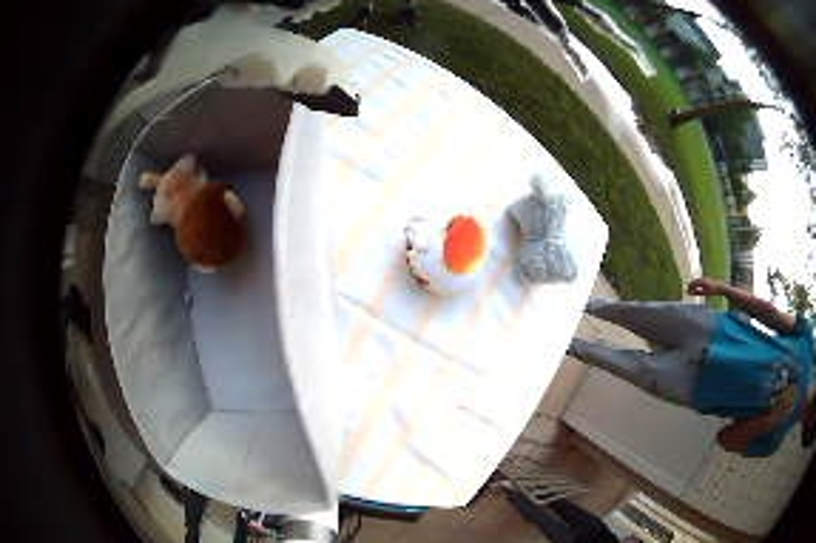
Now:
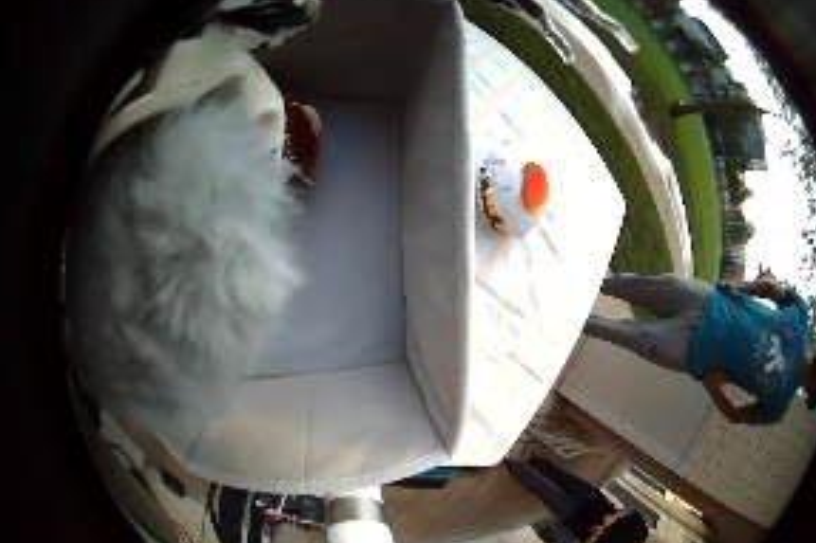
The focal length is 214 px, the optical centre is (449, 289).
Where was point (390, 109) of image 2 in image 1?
hidden
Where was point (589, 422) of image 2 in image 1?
[594, 450]
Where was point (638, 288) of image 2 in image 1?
[637, 316]
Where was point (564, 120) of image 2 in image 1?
[525, 149]
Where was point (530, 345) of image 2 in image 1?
[484, 397]
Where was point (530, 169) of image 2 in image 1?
[454, 225]
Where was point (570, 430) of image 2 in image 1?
[574, 458]
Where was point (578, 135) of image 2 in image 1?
[544, 163]
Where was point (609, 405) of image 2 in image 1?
[612, 433]
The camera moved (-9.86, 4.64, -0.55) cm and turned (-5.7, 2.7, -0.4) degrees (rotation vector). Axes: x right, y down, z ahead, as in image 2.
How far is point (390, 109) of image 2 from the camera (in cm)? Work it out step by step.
In image 1: hidden, so can't triangulate
Depth by eye ≈ 19.5 cm
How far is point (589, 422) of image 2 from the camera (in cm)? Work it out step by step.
In image 1: (594, 450)
Lens distortion: too large to triangulate
Depth by eye ≈ 133.2 cm
